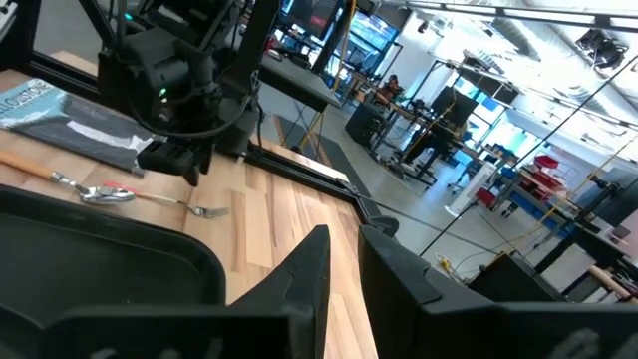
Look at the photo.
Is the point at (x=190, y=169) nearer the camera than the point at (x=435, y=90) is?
Yep.
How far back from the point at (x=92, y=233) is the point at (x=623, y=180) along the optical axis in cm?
About 196.6 cm.
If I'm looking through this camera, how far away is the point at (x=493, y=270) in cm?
About 227.0 cm.
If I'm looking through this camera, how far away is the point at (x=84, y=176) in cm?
About 43.1 cm.
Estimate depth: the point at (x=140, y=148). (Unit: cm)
About 54.4 cm.
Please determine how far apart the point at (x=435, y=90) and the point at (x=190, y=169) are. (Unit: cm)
About 558.6 cm.
